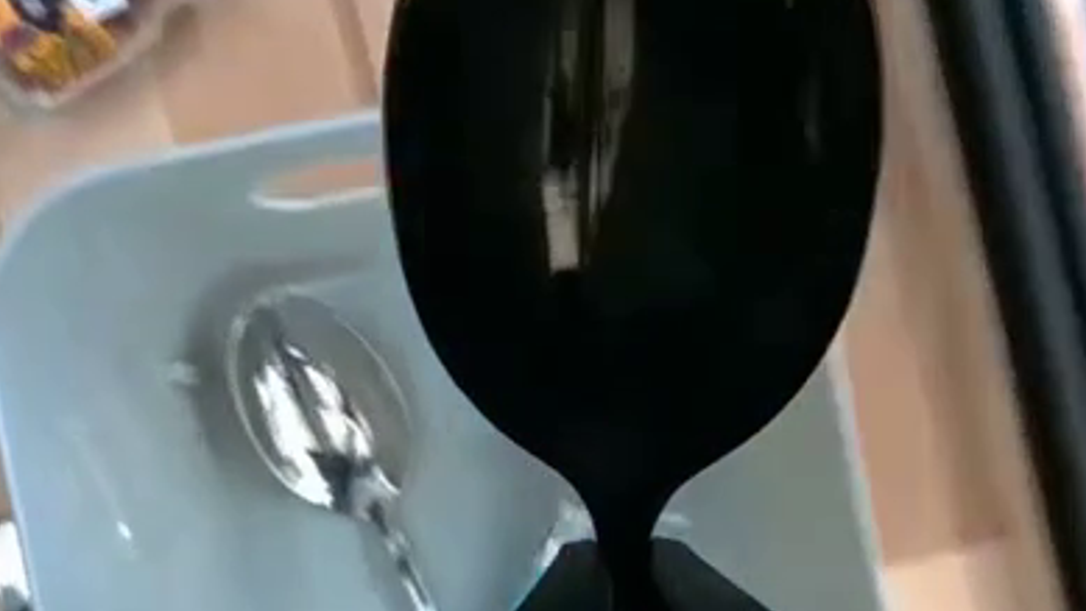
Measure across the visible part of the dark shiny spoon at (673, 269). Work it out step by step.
Real span ≈ 4.4 cm
Opposite edges: (406, 269), (855, 269)
Span in pixels = 855 - 406 = 449 px
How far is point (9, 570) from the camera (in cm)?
21.2
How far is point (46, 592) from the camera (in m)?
0.136
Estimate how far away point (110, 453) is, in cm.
19.9
